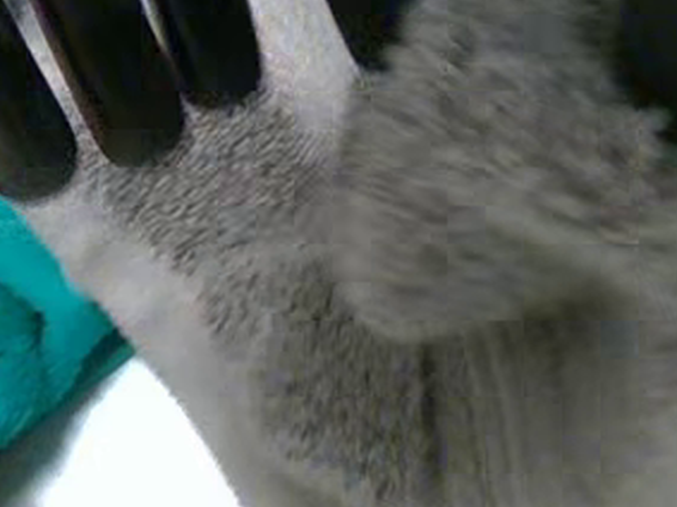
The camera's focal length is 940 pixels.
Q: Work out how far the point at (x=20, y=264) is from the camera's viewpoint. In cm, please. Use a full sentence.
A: In camera coordinates, the point at (x=20, y=264) has a depth of 27.6 cm.
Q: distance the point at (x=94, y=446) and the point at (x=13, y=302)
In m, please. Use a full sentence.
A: distance from the point at (x=94, y=446) to the point at (x=13, y=302) is roughly 0.050 m
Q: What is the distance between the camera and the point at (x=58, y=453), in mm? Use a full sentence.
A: Measured from the camera, the point at (x=58, y=453) is 272 mm away.
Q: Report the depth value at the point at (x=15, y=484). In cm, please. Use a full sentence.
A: The point at (x=15, y=484) is at a depth of 27.4 cm.
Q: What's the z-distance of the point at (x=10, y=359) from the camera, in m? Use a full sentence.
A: The estimated depth of the point at (x=10, y=359) from the camera is 0.263 m.
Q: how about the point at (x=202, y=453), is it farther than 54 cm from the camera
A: no
